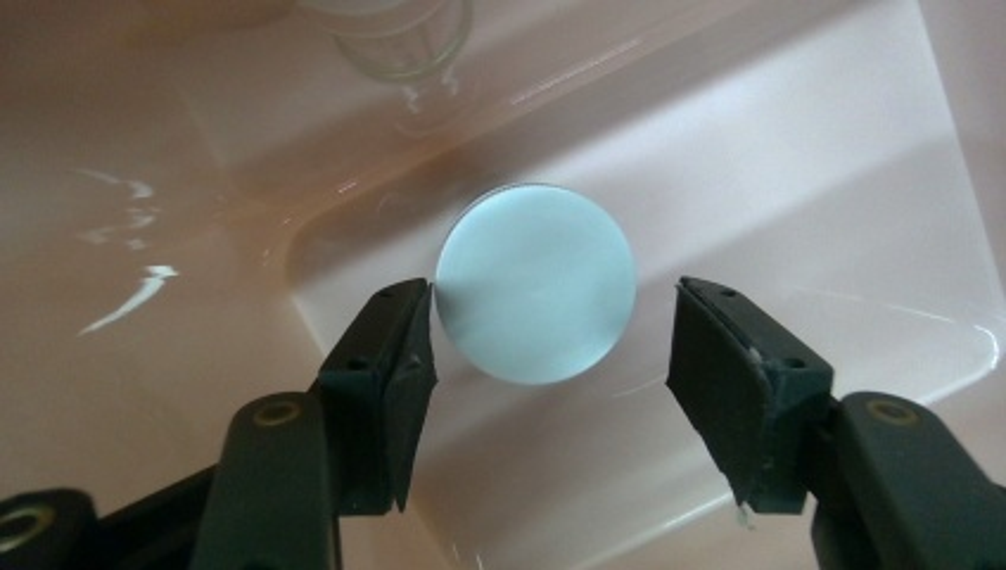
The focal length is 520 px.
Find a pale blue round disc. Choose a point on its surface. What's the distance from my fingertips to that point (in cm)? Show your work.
Where the fingertips would meet: at (547, 319), depth ≈ 11.4 cm
Pale blue round disc: at (535, 267), depth ≈ 9.1 cm
Ahead = object depth - fingertip depth = 9.1 - 11.4 = -2.3 cm
Right of the fingertips ≈ -0.4 cm
Down from the fingertips ≈ -1.1 cm
Distance = √(ahead² + right² + down²) = √((-2.3)² + (-0.4)² + (-1.1)²) = 2.6 cm
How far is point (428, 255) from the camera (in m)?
0.154
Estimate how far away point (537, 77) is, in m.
0.147
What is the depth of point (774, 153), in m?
0.157
